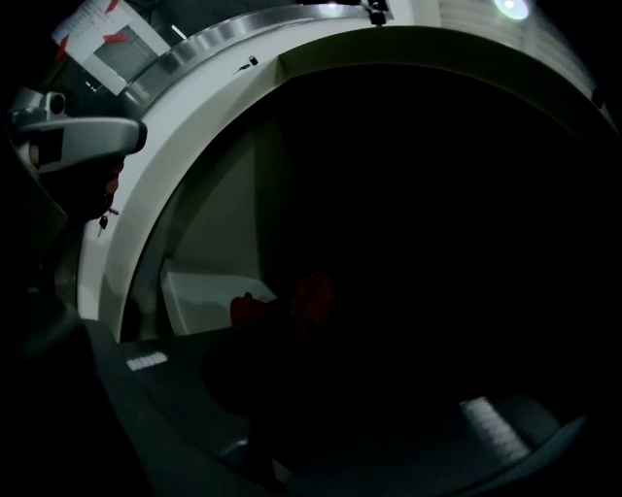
camera range to the spot at (210, 139)	8.3 cm
the spot at (192, 151) distance from viewpoint	8.0 cm
viewer distance to the spot at (211, 128)	8.0 cm
distance the spot at (182, 172) to the spot at (192, 151)	1.7 cm
the spot at (186, 167) range from camera	8.1 cm
depth reading for the spot at (185, 164)	8.0 cm
the spot at (182, 172) depth	8.1 cm
